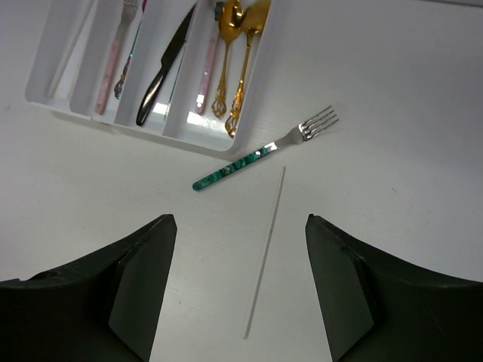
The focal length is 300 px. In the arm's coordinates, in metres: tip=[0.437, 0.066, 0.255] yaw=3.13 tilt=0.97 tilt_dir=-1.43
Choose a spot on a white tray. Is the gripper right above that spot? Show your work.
White tray: at (173, 124)
Spot straight below the gripper: (282, 214)
Offset right in the image ~ -0.150 m
Offset up in the image ~ 0.128 m
Image right, in the arm's axes = (cos(yaw), sin(yaw)) = (cos(3.13), sin(3.13)) = (-1.000, 0.012)
Image up, in the arm's axes = (-sin(yaw), cos(yaw)) = (-0.012, -1.000)
Move = offset right * image right + offset up * image up = -0.150 * (-1.000, 0.012) + 0.128 * (-0.012, -1.000) = (0.148, -0.130) m
Goal = tip + move = (0.437, 0.066) + (0.148, -0.130) = (0.585, -0.064) m
Length of the move = sqrt(0.148**2 + (-0.130)**2) = 0.197 m
Lined up (within 0.02 m)? 0.197 >= 0.02, so no
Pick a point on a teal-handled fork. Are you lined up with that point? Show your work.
Teal-handled fork: at (326, 118)
Spot straight below the gripper: (282, 214)
Offset right in the image ~ 0.061 m
Offset up in the image ~ 0.124 m
Image right, in the arm's axes = (cos(yaw), sin(yaw)) = (cos(3.13), sin(3.13)) = (-1.000, 0.012)
Image up, in the arm's axes = (-sin(yaw), cos(yaw)) = (-0.012, -1.000)
Move = offset right * image right + offset up * image up = 0.061 * (-1.000, 0.012) + 0.124 * (-0.012, -1.000) = (-0.062, -0.123) m
Goal = tip + move = (0.437, 0.066) + (-0.062, -0.123) = (0.375, -0.057) m
Length of the move = sqrt((-0.062)**2 + (-0.123)**2) = 0.138 m
Lined up (within 0.02 m)? 0.138 >= 0.02, so no
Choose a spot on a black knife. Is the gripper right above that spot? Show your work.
Black knife: at (168, 58)
Spot straight below the gripper: (282, 214)
Offset right in the image ~ -0.161 m
Offset up in the image ~ 0.228 m
Image right, in the arm's axes = (cos(yaw), sin(yaw)) = (cos(3.13), sin(3.13)) = (-1.000, 0.012)
Image up, in the arm's axes = (-sin(yaw), cos(yaw)) = (-0.012, -1.000)
Move = offset right * image right + offset up * image up = -0.161 * (-1.000, 0.012) + 0.228 * (-0.012, -1.000) = (0.158, -0.230) m
Goal = tip + move = (0.437, 0.066) + (0.158, -0.230) = (0.595, -0.164) m
Length of the move = sqrt(0.158**2 + (-0.230)**2) = 0.279 m
Lined up (within 0.02 m)? 0.279 >= 0.02, so no
